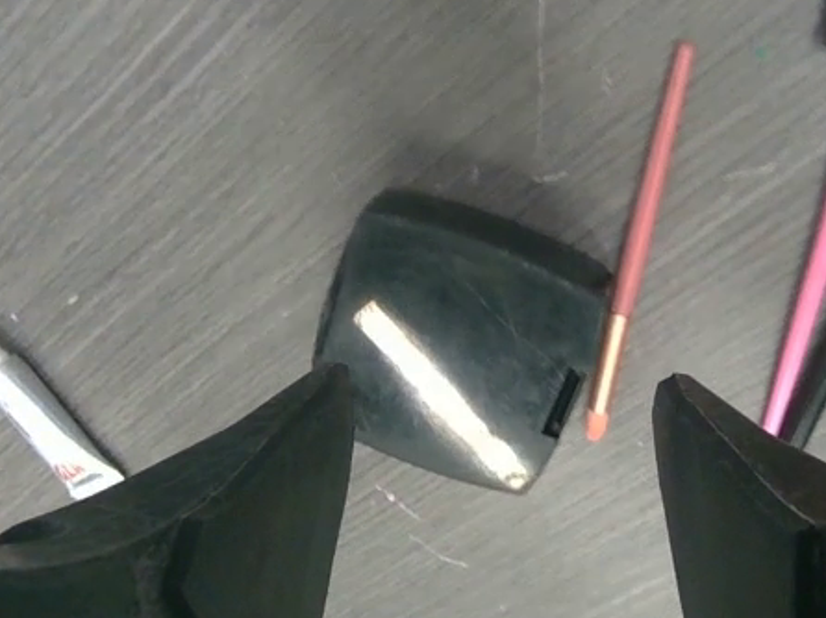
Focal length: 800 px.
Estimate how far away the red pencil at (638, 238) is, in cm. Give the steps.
Physical span ≈ 10.5 cm
Edge pixels: (590, 438), (686, 41)
Apparent span = √((686 − 590)² + (438 − 41)²) = 408 px
Distance = focal length × physical span / apparent span = 800 × 10.5 / 408 = 20.6 cm
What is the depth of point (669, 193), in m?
0.195
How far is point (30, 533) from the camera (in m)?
0.075
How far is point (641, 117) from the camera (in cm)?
18.9
